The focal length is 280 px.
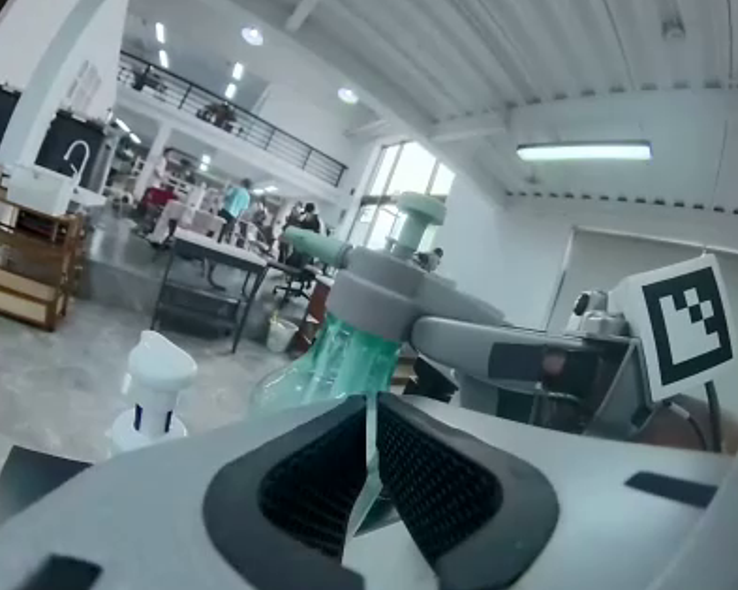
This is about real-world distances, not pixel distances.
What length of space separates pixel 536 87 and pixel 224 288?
3081 millimetres

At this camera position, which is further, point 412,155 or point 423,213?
point 412,155

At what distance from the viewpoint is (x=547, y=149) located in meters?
2.017

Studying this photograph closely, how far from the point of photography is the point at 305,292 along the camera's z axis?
3.433 m

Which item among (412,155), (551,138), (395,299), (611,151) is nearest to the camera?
(395,299)

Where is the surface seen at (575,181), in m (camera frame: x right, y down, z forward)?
(2.535, -1.310, 2.843)

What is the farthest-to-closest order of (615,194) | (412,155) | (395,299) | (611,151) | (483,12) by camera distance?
(412,155) > (615,194) > (611,151) > (483,12) > (395,299)

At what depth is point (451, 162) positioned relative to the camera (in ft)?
10.293

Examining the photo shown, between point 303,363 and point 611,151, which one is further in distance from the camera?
point 611,151

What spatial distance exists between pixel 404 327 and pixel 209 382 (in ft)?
6.213

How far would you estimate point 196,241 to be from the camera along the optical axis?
5.802ft

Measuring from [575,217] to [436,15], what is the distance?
3.103m

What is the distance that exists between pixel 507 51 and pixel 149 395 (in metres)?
2.543

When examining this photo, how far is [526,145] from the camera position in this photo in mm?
2156

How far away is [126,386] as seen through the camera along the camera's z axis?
1.229 meters

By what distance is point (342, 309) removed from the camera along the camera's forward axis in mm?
197

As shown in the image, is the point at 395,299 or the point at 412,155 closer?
the point at 395,299

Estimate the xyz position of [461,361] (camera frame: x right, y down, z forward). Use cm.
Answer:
(5.3, 3.9, 16.0)

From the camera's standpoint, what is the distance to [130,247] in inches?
95.82

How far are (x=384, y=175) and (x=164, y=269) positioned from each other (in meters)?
3.685

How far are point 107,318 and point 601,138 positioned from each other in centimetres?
434.0

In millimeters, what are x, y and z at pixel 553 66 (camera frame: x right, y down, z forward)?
(1373, -1614, 1459)

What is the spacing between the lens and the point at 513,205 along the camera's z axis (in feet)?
12.893
